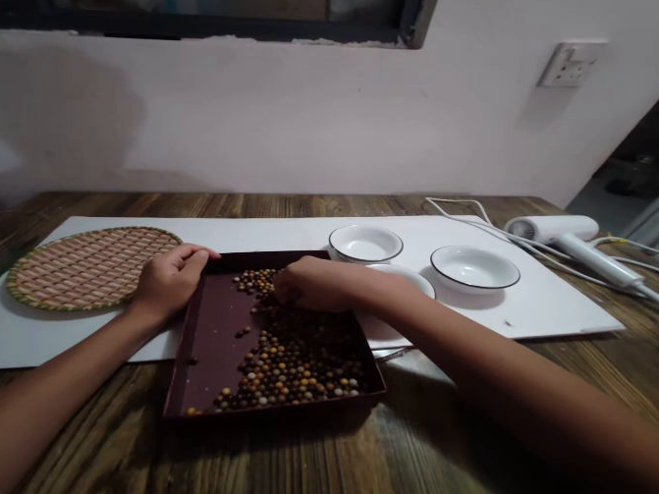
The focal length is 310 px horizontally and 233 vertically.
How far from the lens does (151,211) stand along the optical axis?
61.3 cm

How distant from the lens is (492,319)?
1.356 feet

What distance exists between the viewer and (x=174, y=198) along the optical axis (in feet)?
2.185

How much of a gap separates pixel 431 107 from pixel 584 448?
2.202 ft

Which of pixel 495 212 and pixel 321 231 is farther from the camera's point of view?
pixel 495 212

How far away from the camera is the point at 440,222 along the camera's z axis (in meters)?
0.615

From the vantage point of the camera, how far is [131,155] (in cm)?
60.7

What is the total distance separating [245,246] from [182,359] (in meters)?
0.252

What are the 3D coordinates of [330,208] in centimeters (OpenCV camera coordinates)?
(-0.1, -11.4, 67.4)

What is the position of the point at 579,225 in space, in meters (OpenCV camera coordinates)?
(0.438, -0.053, 0.576)

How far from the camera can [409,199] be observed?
748 mm

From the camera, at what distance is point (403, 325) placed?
0.279 metres

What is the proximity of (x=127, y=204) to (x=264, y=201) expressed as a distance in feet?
0.964

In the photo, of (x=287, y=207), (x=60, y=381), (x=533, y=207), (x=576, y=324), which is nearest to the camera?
(x=60, y=381)

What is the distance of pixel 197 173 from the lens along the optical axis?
65.5 centimetres

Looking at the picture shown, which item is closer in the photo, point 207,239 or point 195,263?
point 195,263

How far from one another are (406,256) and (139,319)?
0.383m

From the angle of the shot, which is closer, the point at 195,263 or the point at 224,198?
the point at 195,263

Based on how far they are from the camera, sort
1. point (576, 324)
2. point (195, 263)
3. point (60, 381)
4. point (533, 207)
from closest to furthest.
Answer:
point (60, 381)
point (195, 263)
point (576, 324)
point (533, 207)

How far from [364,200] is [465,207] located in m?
0.234

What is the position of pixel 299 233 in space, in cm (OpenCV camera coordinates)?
(-5.6, -3.4, 56.1)

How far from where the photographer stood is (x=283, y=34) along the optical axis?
20.00 inches

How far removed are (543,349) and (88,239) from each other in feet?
2.183
